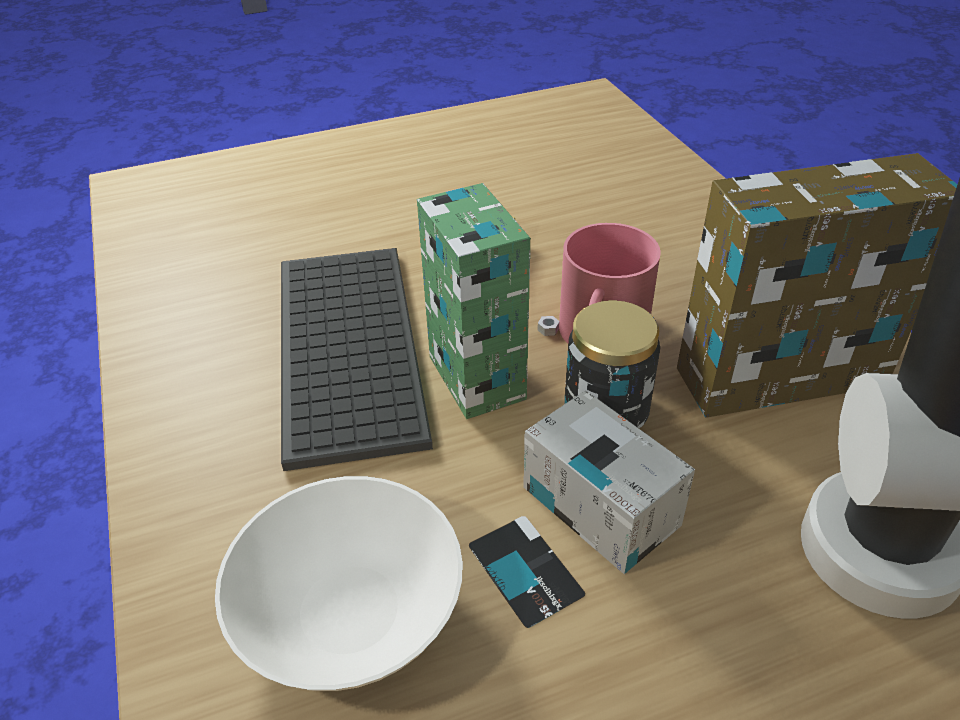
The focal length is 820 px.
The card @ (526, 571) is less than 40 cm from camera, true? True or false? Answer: False.
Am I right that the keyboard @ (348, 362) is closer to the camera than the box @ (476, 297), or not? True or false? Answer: False.
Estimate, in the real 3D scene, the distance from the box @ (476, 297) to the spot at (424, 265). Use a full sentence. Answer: The actual distance between the box @ (476, 297) and the spot at (424, 265) is close to 9.0 cm.
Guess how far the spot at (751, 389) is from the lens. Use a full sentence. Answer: From the viewpoint of this photo, the spot at (751, 389) is 73.5 cm away.
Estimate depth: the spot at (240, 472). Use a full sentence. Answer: The camera is separated from the spot at (240, 472) by 71.2 cm.
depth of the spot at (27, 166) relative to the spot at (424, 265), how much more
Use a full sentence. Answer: The front-to-back separation from the spot at (424, 265) back to the spot at (27, 166) is 176.3 cm.
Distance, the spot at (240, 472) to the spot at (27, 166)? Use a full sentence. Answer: The vector from the spot at (240, 472) to the spot at (27, 166) has a length of 223.8 cm.
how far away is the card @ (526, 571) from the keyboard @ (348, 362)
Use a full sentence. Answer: From the keyboard @ (348, 362) to the card @ (526, 571) it is 27.9 cm.
